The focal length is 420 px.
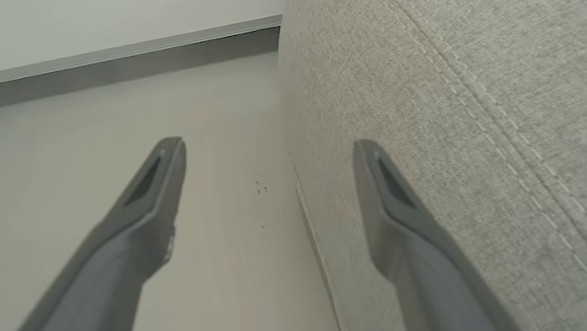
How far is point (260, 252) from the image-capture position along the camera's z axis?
1.576 feet

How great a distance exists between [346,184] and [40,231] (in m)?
0.442

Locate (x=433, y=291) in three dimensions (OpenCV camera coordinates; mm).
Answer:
(23, 20, 74)

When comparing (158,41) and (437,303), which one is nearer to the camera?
(437,303)

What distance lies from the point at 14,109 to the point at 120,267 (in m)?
0.704

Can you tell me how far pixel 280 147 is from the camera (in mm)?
566

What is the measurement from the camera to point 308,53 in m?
0.266

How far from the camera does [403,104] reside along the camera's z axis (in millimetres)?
187

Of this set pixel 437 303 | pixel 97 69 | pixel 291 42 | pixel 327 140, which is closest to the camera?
pixel 437 303

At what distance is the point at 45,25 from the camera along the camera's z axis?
0.534 meters

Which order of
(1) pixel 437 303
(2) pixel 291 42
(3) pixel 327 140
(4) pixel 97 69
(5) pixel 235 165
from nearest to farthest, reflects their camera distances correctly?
1. (1) pixel 437 303
2. (3) pixel 327 140
3. (2) pixel 291 42
4. (5) pixel 235 165
5. (4) pixel 97 69

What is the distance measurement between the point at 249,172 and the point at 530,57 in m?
0.416

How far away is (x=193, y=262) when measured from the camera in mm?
474

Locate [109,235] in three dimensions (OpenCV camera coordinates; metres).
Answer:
(-0.035, 0.013, 0.078)

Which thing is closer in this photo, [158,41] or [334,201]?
[334,201]

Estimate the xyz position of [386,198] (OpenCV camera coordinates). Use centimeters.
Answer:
(1.9, 0.7, 9.1)

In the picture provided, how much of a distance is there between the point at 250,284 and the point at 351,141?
28.9cm

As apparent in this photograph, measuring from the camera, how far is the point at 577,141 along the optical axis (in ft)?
0.456

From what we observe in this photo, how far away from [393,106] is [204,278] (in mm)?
342

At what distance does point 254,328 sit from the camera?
0.433 m

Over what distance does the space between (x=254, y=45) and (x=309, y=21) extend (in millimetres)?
454

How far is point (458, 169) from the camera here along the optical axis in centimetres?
16.1

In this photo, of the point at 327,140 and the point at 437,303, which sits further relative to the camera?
the point at 327,140
